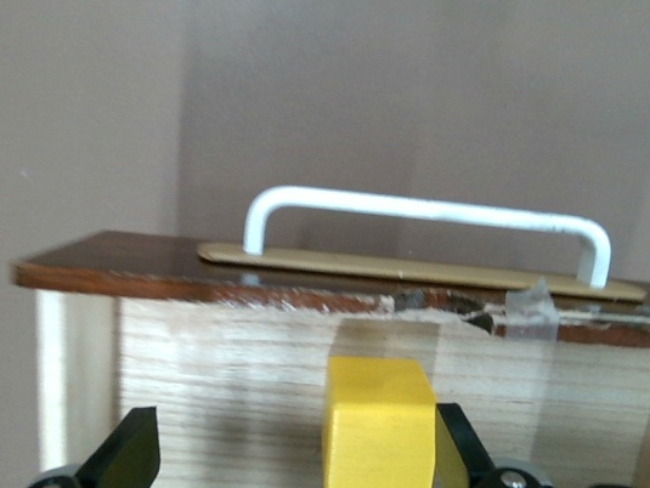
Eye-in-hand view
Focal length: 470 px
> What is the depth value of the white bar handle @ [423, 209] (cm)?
Approximately 20.2 cm.
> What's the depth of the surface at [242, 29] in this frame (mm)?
Approximately 318 mm.
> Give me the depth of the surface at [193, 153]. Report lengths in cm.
Approximately 33.8 cm.
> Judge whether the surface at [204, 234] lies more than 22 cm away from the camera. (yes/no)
Yes.
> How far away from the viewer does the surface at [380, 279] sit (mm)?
Approximately 197 mm.
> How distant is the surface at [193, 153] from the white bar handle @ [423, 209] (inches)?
Approximately 7.8 in.
